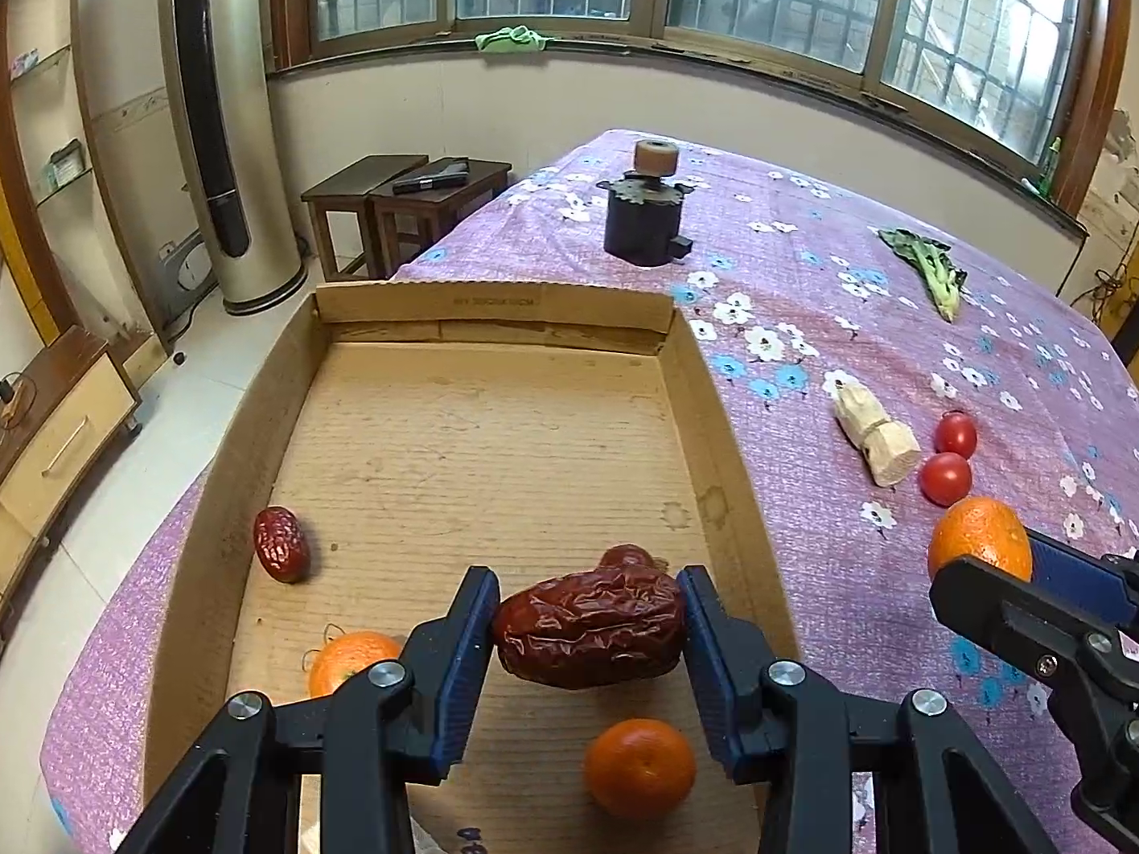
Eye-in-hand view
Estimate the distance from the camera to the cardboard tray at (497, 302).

9.9 inches.

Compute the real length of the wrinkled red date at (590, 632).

1.7 inches.

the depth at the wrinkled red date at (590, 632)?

3.9 inches.

